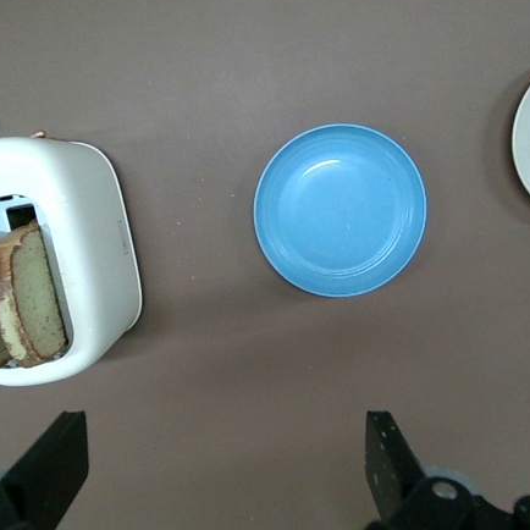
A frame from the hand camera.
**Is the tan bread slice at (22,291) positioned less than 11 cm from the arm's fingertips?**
Nope

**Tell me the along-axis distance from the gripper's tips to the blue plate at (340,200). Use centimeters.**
40.4 cm from the fingertips.

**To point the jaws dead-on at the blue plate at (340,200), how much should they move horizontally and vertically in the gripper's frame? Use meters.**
Shift 0.106 m to the right and 0.076 m up.

